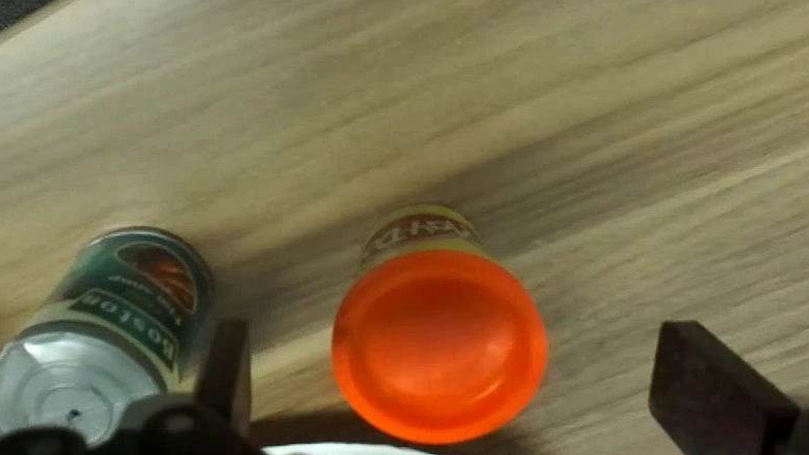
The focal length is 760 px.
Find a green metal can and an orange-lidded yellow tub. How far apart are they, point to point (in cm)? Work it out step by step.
Green metal can: at (107, 322), depth ≈ 18.2 cm
Orange-lidded yellow tub: at (439, 346), depth ≈ 18.2 cm
Offset in the image plane ≈ 8.0 cm
Depth offset = 18.2 − 18.2 = 0.0 cm
Straight-line distance = √(offset in the image plane² + depth offset²) = √(8.0² + 0.0²) = 8.0 cm
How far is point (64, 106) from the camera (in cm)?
21.9
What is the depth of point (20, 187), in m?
0.230
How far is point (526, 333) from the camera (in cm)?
17.8
